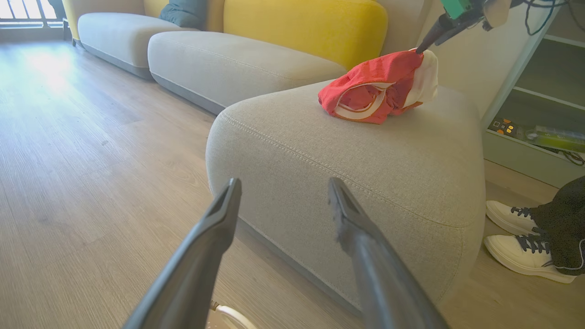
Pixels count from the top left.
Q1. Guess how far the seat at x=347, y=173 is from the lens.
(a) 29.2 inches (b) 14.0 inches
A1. (b)

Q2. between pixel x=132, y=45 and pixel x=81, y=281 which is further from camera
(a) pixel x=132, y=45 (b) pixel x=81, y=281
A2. (a)

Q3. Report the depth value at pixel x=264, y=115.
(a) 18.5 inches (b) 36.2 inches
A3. (a)

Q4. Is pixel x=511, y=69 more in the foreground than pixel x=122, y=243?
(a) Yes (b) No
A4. (b)

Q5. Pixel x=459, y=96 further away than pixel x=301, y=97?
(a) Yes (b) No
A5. (a)

